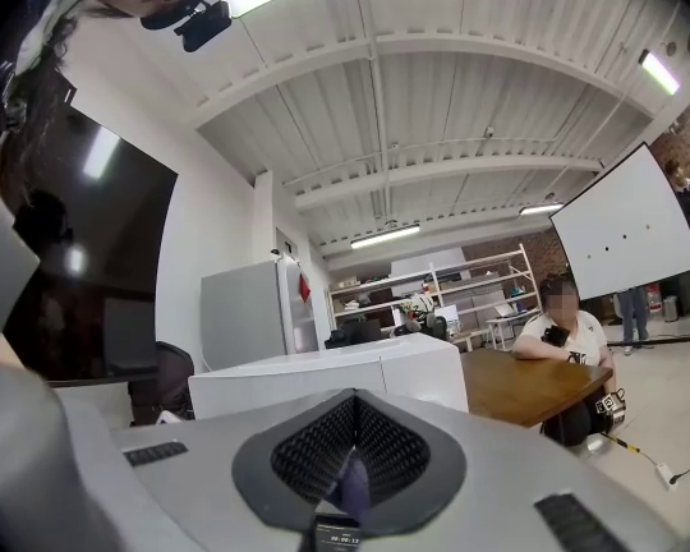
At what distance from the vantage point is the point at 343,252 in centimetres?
424.8

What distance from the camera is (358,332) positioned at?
3225 mm

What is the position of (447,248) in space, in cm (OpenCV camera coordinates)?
(228.8, -63.9, 396.8)

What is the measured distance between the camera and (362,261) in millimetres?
4110

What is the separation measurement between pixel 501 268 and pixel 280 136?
5488 millimetres

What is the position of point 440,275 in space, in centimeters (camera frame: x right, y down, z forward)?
(191.6, -2.9, 362.8)

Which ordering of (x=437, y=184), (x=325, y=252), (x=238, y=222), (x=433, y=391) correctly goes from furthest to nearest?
1. (x=325, y=252)
2. (x=437, y=184)
3. (x=238, y=222)
4. (x=433, y=391)

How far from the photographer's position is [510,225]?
358.2cm

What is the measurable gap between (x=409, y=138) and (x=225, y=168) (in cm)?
192.4

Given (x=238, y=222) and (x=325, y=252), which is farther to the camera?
(x=325, y=252)

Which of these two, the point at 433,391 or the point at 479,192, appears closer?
the point at 433,391

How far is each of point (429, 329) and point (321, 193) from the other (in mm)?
2098

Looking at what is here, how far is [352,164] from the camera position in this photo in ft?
7.159

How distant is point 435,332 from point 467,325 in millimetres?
3558

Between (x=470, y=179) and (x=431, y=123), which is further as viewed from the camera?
(x=470, y=179)

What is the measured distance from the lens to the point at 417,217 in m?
3.623

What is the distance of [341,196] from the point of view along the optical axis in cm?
244.5

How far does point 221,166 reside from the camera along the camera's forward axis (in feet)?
4.765

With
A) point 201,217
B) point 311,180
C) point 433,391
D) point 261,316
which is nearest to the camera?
point 433,391

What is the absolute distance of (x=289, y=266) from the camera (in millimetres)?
1042

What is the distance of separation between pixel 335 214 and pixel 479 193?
8.766 feet

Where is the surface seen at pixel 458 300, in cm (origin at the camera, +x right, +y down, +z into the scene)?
(290.6, 61.7, 446.5)

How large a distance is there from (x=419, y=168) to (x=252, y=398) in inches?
110.63
